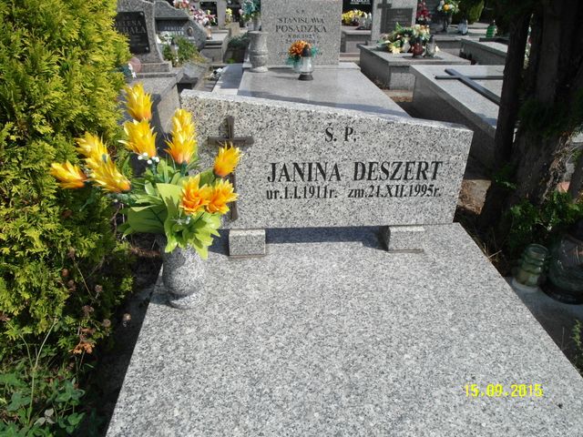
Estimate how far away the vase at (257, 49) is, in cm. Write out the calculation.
Endpoints: (258, 31), (258, 72)
Real span ≈ 30.7 cm
Span in the image = 72 - 31 = 41 px
Focal length ≈ 400 px
Depth = focal length · real span / span in the image = 400 · 30.7 / 41 = 299.5 cm
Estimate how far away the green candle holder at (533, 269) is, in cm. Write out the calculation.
Endpoints: (537, 243), (524, 287)
Real span ≈ 15.9 cm
Span in the image = √((537 - 524)² + (287 - 243)²) = 46 px
Depth = focal length · real span / span in the image = 400 · 15.9 / 46 = 138.3 cm
